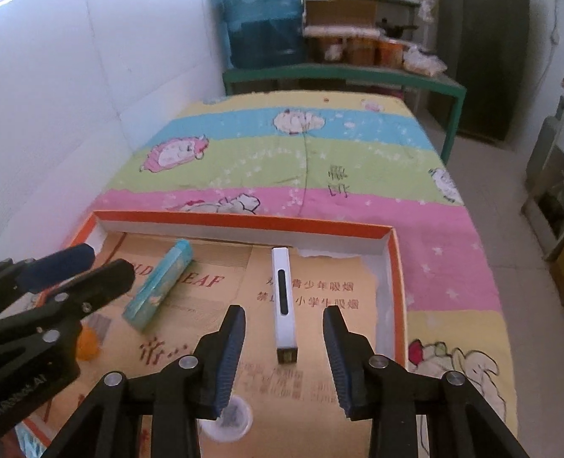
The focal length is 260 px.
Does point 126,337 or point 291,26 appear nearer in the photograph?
point 126,337

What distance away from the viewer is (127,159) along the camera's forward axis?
0.40 m

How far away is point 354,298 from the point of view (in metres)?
0.17

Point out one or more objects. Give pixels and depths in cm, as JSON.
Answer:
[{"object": "teal box", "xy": [158, 285], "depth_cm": 17.4}, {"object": "round white lid", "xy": [228, 420], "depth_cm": 12.0}]

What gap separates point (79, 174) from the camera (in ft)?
0.97

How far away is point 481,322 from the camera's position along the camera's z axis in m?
0.15

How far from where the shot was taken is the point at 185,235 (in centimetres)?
22.8

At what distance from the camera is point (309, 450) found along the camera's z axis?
0.355ft

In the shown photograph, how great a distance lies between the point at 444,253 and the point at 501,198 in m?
1.32

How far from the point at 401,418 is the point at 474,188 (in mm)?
1440

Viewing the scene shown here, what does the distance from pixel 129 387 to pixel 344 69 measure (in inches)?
33.62

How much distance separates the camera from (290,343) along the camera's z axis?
0.432 feet

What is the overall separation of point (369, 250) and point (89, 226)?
0.918ft

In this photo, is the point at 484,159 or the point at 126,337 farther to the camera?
the point at 484,159

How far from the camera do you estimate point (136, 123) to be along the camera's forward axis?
409 millimetres

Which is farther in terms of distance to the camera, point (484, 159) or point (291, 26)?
point (484, 159)

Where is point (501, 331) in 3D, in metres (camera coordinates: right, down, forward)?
(0.177, 0.079, 0.140)

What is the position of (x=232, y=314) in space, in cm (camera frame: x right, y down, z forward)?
(-2.2, 3.7, 10.9)
